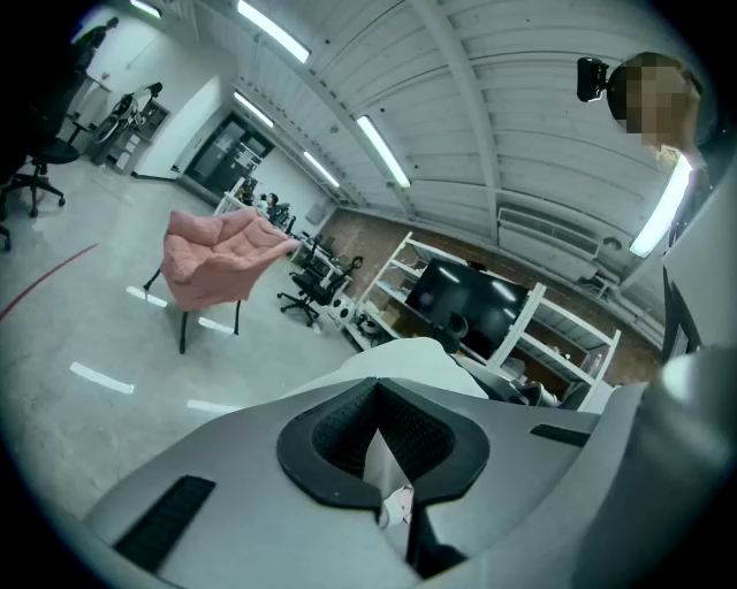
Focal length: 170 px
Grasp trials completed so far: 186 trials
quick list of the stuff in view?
Pink padded chair, black office chairs, white shelves, a big dark screen, ceiling lights, and a person at the upper right.
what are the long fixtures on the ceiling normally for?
They're for lighting up the room.
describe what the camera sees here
A fisheye view of a workshop-like room with a shiny floor, a pink padded chair, office chairs, white shelving and a large dark screen, with grey and black gripper parts up close.
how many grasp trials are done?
186 trials
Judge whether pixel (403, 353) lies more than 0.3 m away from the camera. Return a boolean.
false
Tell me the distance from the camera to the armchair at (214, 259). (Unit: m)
about 0.66 m
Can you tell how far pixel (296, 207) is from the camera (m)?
about 5.25 m
